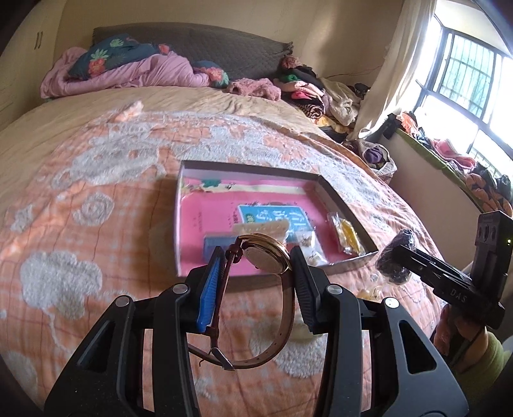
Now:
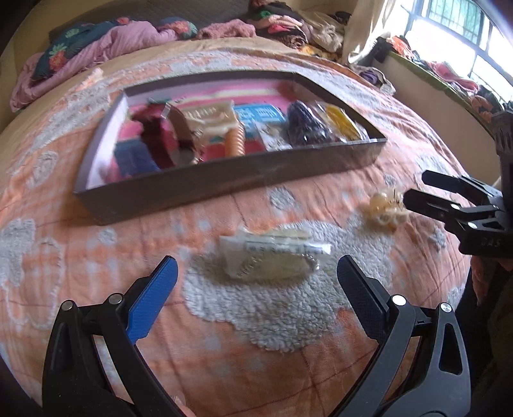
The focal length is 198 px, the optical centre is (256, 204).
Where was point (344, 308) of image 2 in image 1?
hidden
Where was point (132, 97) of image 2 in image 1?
[187, 170]
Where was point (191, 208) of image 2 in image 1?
[252, 293]
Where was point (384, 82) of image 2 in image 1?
[387, 161]
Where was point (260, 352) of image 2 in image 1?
[289, 377]
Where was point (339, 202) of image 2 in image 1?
hidden
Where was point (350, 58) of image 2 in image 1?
[360, 134]
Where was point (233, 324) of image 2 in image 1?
[276, 362]
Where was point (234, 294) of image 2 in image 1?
hidden
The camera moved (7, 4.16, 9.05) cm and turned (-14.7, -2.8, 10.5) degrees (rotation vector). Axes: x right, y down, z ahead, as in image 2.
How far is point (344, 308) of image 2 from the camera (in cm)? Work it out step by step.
Match in image 1: hidden, so can't triangulate
Depth ≈ 11.4 cm
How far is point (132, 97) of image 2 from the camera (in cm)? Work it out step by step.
Match in image 1: (187, 170)
Lens distortion: too large to triangulate
Depth ≈ 23.1 cm
